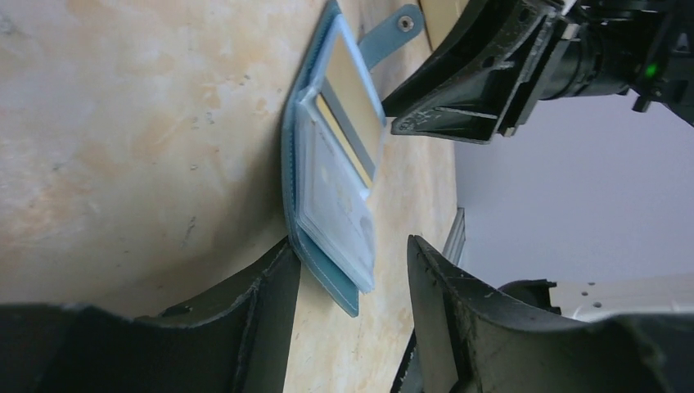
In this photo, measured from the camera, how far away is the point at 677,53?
0.788 ft

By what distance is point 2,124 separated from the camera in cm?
7.5

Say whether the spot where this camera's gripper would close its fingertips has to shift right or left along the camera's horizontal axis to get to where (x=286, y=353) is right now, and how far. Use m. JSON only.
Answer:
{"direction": "left", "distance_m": 0.022}

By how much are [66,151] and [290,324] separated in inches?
3.28

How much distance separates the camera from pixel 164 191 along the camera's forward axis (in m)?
0.110

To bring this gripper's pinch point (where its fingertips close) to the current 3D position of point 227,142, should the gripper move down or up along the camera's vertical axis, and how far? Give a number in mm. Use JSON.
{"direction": "up", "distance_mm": 40}

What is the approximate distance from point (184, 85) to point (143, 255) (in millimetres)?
56

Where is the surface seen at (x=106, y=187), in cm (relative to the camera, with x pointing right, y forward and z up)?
(-6.6, 9.4, 0.2)

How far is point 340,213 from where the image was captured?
0.179m

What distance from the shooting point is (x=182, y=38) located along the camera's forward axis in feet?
0.377

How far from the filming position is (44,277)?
81 millimetres

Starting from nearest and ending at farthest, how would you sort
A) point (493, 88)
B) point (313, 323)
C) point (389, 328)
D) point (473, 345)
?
point (473, 345)
point (313, 323)
point (493, 88)
point (389, 328)

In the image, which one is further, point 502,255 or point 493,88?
point 502,255

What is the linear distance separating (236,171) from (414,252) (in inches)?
2.95

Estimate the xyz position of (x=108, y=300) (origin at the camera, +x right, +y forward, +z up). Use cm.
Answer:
(-6.6, 9.4, -2.8)

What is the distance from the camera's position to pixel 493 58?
23.6cm

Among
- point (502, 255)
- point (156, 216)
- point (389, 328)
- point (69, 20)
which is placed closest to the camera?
point (69, 20)

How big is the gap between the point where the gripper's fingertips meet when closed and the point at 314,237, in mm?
18

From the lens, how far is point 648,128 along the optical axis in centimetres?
58.5

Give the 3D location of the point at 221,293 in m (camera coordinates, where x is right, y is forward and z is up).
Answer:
(-0.032, 0.085, -0.023)

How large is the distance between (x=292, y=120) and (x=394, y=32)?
0.114 metres

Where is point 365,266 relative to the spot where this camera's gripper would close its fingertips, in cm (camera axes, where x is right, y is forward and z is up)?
(0.7, 5.0, -2.0)

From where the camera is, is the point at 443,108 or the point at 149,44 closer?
the point at 149,44

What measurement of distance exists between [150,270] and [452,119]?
231 mm

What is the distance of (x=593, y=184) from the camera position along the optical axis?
64.6 centimetres

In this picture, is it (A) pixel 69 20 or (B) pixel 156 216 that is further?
(B) pixel 156 216

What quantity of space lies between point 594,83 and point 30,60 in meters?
0.332
